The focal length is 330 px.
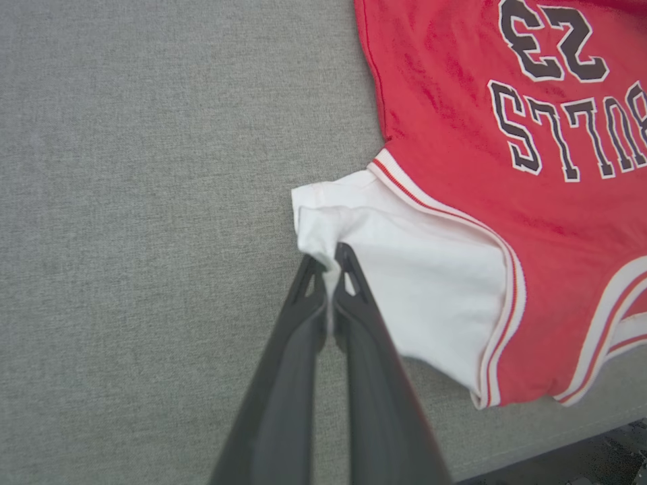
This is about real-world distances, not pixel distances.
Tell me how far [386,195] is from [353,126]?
1.97 inches

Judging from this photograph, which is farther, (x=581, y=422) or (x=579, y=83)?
(x=579, y=83)

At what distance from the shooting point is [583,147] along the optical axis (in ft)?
0.731

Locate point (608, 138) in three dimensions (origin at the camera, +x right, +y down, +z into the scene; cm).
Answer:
(20.5, -7.5, 22.9)

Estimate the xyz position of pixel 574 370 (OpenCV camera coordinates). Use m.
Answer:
(0.141, 0.072, 0.183)

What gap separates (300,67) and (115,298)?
17.2 cm

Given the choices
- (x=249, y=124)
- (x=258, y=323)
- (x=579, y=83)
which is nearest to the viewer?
(x=258, y=323)

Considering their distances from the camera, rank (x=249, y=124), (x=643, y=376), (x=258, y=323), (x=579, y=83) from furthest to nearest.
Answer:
(x=579, y=83)
(x=643, y=376)
(x=249, y=124)
(x=258, y=323)

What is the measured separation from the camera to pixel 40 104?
0.565 feet

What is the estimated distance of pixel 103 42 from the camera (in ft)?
0.617

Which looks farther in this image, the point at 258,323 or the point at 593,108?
the point at 593,108

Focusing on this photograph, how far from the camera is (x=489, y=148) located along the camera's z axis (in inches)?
8.14

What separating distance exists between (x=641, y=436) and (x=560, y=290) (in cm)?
38.4

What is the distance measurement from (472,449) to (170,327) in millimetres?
177

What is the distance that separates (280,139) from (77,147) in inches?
4.32

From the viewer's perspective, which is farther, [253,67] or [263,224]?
[253,67]

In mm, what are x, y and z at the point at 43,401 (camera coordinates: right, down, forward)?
(-128, 73, 145)

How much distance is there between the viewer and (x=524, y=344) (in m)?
0.183

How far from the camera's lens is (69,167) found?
0.546ft

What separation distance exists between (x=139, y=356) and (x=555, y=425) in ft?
0.780

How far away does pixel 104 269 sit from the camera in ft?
0.522

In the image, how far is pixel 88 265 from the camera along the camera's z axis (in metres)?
0.158

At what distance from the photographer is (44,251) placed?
0.156 m
